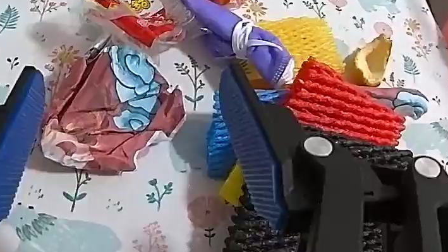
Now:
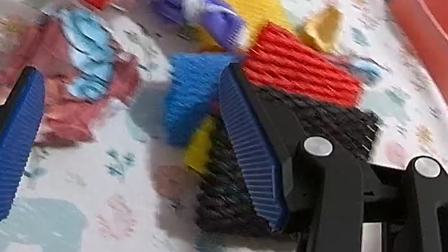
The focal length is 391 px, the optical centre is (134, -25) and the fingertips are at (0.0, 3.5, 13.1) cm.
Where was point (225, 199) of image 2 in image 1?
[253, 233]
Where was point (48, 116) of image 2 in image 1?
[92, 146]
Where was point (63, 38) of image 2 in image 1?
[110, 73]
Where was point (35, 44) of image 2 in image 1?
[84, 77]
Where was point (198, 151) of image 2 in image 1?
[233, 184]
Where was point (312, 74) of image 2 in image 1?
[352, 111]
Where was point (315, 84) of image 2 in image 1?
[354, 121]
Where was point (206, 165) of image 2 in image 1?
[240, 199]
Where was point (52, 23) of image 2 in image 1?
[101, 58]
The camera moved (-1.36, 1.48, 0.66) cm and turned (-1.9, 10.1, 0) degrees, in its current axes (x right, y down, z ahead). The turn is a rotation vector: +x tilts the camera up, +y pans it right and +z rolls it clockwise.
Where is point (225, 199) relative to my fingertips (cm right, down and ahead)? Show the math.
In image 1: (253, 233)
Lens distortion: too large to triangulate
Depth by eye ≈ 16.8 cm
Right of the camera ≈ 4.5 cm
Down from the camera ≈ 11.2 cm
From the fingertips = (right, down, depth) - fingertips = (4.5, 11.2, 16.8) - (0.0, 3.5, 13.1) = (4.5, 7.7, 3.7) cm
Between the fingers? no
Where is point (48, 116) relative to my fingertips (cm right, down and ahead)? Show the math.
In image 1: (92, 146)
Lens distortion: too large to triangulate
Depth by eye ≈ 18.4 cm
Right of the camera ≈ -4.3 cm
Down from the camera ≈ 7.1 cm
From the fingertips = (right, down, depth) - fingertips = (-4.3, 7.1, 18.4) - (0.0, 3.5, 13.1) = (-4.3, 3.6, 5.3) cm
Between the fingers? no
